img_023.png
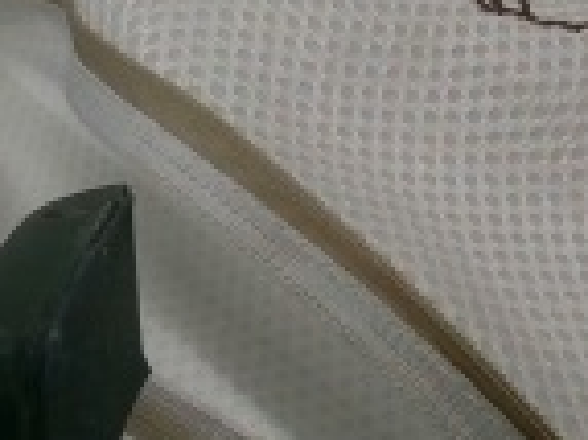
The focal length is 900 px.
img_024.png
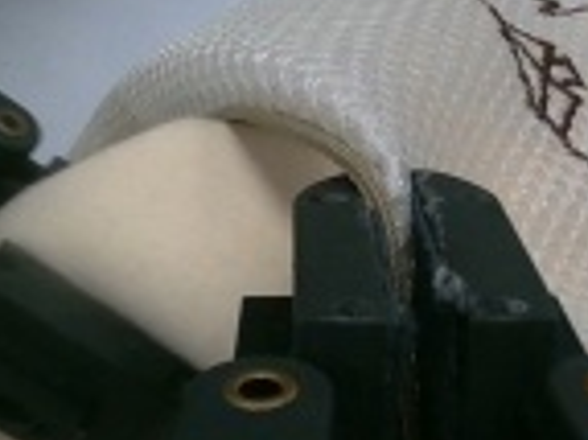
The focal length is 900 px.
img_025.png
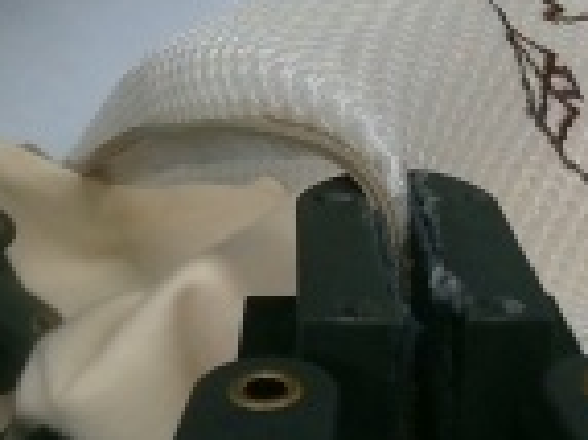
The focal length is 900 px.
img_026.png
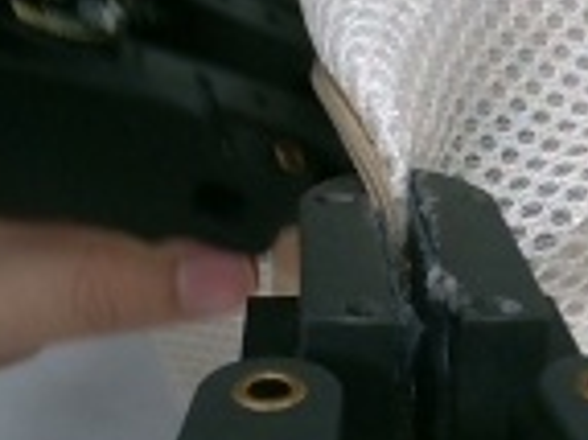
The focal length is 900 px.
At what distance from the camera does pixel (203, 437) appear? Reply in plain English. Estimated at 66 millimetres.
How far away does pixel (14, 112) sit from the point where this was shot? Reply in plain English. About 129 millimetres from the camera.
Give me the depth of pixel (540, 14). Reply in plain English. About 169 millimetres.
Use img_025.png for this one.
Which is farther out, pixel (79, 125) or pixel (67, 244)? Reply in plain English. My answer is pixel (79, 125).
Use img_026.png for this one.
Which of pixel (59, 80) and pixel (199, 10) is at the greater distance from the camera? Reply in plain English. That would be pixel (199, 10).
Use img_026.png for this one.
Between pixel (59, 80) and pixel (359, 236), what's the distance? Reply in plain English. Roughly 56 millimetres.
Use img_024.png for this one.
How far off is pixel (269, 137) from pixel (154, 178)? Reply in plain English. I get 19 millimetres.
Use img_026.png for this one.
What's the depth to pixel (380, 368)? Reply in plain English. About 77 millimetres.
